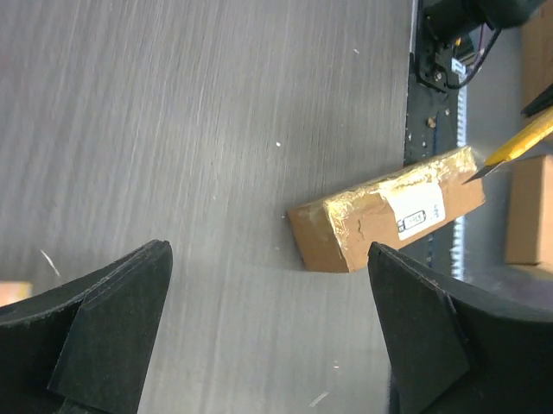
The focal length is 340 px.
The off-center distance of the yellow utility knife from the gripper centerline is 183 mm to the right.
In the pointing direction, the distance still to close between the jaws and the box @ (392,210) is 132 mm.
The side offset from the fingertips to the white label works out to 152 mm to the right.
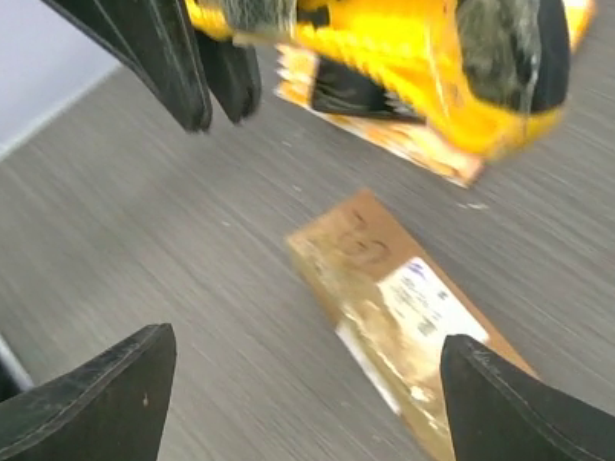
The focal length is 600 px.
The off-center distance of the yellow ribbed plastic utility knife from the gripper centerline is 22 mm to the right.
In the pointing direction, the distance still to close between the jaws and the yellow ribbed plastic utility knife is 7 mm.
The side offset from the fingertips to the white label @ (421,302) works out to 73 mm to the right.
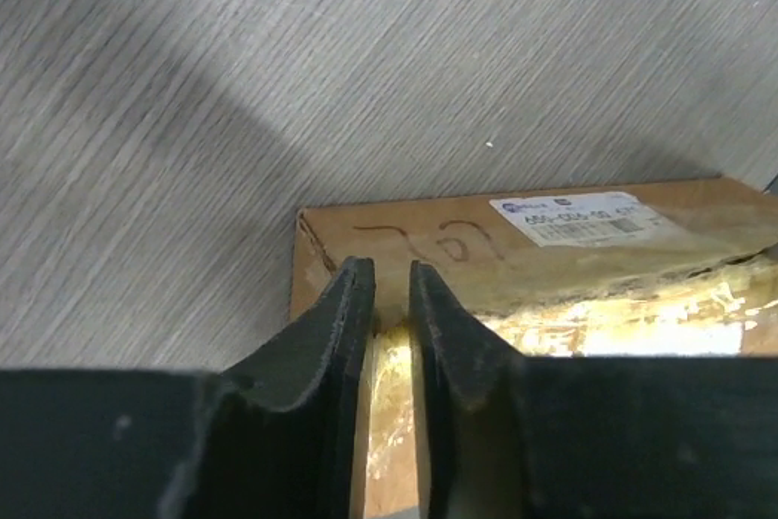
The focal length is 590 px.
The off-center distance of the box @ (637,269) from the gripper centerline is 80 mm to the right.
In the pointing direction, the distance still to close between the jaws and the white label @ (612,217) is 58 mm.
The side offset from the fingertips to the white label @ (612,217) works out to 86 mm to the right.
